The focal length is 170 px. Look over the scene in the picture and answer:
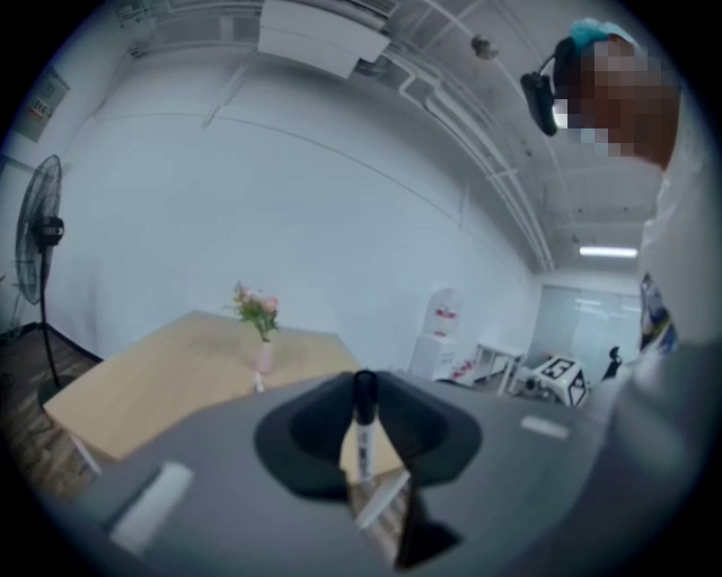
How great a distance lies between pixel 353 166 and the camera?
3.885 feet

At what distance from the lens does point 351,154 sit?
1165mm

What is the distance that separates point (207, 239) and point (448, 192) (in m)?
2.29

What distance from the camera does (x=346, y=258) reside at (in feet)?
4.09

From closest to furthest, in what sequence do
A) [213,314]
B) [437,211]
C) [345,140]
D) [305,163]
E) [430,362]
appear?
[213,314], [305,163], [345,140], [430,362], [437,211]

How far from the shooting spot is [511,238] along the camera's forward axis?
8.553 ft

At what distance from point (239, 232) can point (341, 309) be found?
88.0 cm

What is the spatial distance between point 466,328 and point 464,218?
144.1 centimetres

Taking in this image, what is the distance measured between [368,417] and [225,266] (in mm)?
1196

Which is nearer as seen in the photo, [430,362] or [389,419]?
[389,419]

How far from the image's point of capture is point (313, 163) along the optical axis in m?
1.05

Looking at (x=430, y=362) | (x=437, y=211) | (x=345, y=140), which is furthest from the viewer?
(x=437, y=211)

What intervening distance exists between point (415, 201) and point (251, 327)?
1.69 metres

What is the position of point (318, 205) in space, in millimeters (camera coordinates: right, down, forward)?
(-309, -585, 1111)

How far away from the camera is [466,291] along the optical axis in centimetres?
197.3

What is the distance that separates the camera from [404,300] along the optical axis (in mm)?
1530

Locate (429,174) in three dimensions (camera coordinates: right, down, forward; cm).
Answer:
(71.0, -121.5, 153.7)

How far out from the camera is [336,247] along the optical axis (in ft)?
3.95

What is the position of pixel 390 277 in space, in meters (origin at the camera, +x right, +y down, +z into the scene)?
(0.244, -0.088, 1.436)

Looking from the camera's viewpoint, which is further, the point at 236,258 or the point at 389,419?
the point at 236,258

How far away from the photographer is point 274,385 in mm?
483

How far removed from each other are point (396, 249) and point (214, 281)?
1.38m

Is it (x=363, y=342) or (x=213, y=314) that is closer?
(x=213, y=314)
